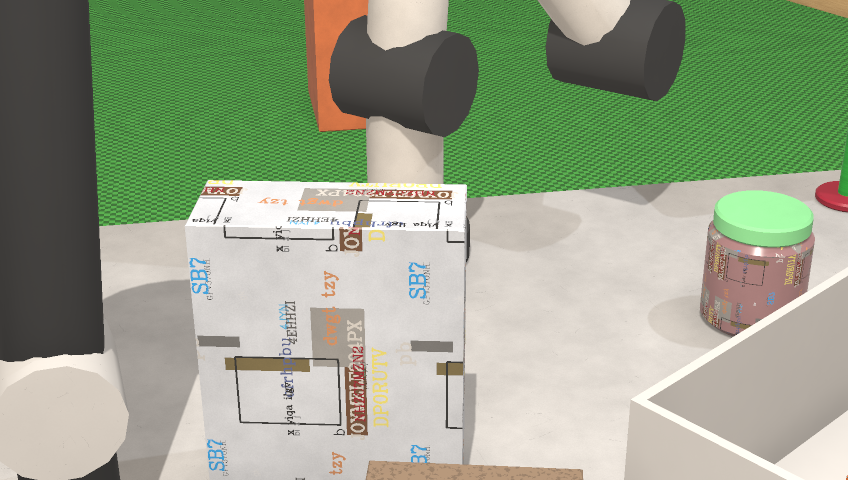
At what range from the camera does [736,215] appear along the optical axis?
3.113 feet

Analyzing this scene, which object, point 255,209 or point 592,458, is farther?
point 592,458

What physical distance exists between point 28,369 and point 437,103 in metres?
0.46

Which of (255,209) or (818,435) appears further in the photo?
(818,435)

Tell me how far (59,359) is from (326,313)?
164 mm

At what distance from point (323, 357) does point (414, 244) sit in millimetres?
92

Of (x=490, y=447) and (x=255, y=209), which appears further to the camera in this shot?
(x=490, y=447)

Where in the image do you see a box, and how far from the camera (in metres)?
[328, 326], 0.736 metres

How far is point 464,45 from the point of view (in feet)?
3.29

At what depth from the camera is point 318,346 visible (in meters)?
0.74

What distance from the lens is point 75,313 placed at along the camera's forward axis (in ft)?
2.05

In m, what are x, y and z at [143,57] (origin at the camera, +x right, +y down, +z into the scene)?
(-0.896, -0.583, 4.084)

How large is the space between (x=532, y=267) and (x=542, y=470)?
1.287ft

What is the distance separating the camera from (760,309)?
95.2 centimetres

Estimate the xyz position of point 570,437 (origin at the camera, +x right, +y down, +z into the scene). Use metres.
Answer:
(0.098, 0.133, 0.860)

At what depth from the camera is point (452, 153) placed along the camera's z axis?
132.42 inches

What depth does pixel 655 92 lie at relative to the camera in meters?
1.05

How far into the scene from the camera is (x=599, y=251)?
43.50 inches
